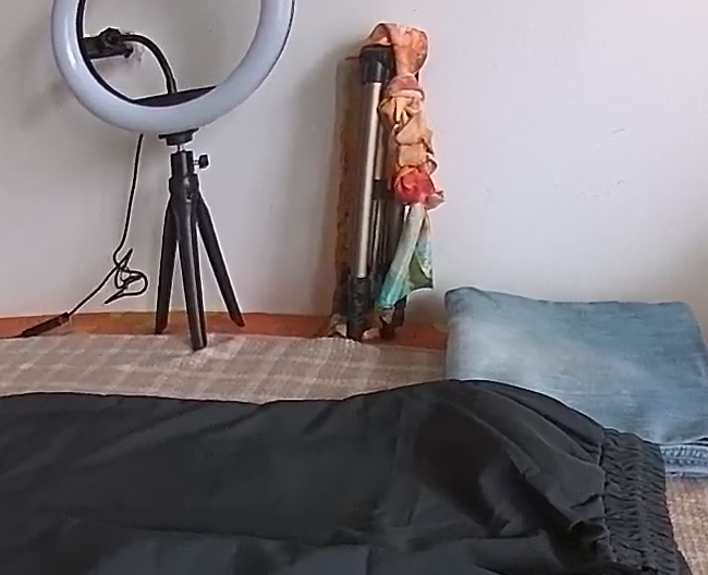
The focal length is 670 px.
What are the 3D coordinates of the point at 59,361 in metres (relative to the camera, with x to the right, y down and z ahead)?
(-0.318, 0.062, 0.672)

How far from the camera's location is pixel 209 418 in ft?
1.727

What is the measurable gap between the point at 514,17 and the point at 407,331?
1.149 ft

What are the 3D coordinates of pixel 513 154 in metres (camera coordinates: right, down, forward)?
(0.157, -0.141, 0.669)

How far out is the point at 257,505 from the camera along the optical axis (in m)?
0.420

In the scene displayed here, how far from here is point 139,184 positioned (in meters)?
0.770

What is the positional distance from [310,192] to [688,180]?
397 mm

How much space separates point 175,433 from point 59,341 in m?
0.303

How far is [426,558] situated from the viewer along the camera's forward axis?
317 mm

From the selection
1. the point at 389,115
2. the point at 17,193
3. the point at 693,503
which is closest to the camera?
the point at 693,503

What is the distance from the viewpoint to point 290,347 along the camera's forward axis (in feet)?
2.203

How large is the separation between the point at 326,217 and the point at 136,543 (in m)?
0.459

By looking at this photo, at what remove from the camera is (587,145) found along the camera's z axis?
0.647 m

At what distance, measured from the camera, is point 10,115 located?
778mm

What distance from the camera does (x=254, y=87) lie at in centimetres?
63.0

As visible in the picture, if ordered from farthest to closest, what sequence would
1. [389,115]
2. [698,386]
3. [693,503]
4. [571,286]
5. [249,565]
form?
[571,286]
[389,115]
[698,386]
[693,503]
[249,565]

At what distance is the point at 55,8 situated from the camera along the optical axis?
594 mm

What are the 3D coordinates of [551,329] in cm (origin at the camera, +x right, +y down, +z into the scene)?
(18.5, 3.7, 61.4)

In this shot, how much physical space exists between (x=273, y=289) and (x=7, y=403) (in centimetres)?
32.5

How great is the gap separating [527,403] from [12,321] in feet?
2.345

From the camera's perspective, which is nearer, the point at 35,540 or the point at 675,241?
the point at 35,540

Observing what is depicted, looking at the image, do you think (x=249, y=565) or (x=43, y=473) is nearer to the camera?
(x=249, y=565)

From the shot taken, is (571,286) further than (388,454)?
Yes
